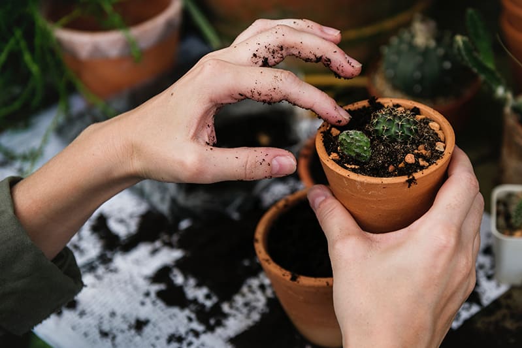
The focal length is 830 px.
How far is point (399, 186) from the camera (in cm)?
48.5
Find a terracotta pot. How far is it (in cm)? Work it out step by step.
Location: (300, 289)
Edges: (266, 212), (326, 345)
Span in pixels = √((326 - 266)² + (345 - 212)²) = 146 px
Real span ≈ 9.9 cm
Depth = focal length × real span / span in pixels = 830 × 9.9 / 146 = 56.3 cm
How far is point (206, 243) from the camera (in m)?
0.682
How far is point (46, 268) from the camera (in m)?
0.547
